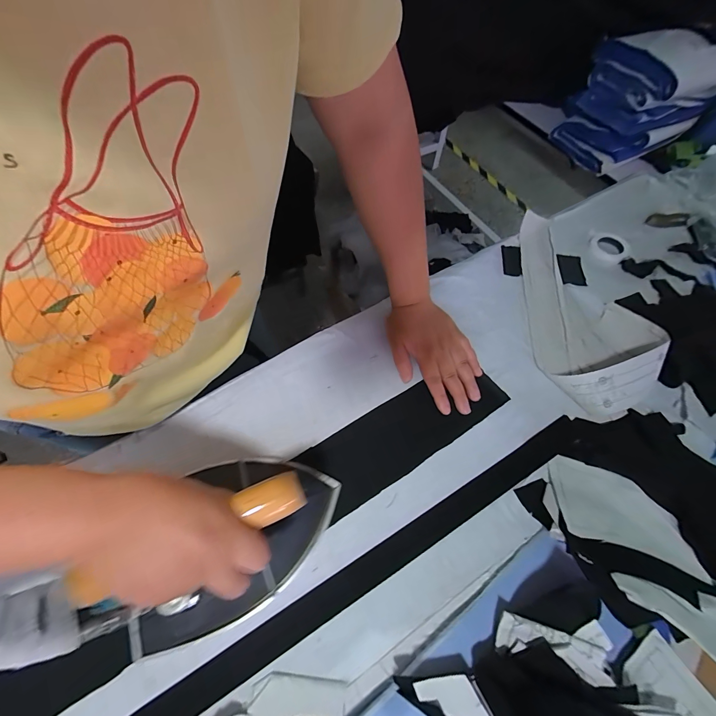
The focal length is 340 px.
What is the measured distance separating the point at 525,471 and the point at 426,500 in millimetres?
138

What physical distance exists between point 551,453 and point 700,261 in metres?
0.459

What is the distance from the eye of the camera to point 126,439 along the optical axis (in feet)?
1.264

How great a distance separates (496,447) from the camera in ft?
1.315

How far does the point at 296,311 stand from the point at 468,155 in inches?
65.10

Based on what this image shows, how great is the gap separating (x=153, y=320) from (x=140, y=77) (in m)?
0.135

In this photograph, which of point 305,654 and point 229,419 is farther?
point 229,419

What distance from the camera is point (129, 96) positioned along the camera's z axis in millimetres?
149

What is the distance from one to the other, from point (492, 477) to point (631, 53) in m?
1.009

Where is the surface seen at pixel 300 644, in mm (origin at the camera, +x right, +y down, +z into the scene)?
(-52, 261, 307)

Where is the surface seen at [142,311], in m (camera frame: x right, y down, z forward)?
(-0.135, -0.029, 0.212)

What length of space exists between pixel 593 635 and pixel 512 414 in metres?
0.220

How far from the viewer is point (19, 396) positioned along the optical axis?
18.3 centimetres

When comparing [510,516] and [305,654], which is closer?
[305,654]

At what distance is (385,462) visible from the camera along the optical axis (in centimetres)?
38.5

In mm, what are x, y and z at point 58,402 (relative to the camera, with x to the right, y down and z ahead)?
(-186, 28, 209)

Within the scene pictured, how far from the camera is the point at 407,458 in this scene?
1.267ft

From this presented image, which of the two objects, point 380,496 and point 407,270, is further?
point 407,270

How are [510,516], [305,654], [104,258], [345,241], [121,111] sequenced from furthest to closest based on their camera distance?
[345,241]
[510,516]
[305,654]
[104,258]
[121,111]

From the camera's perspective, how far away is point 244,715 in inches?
11.06

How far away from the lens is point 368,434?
1.299 feet

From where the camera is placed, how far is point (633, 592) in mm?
280

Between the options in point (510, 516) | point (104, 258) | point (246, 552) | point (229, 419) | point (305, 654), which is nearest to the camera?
point (104, 258)
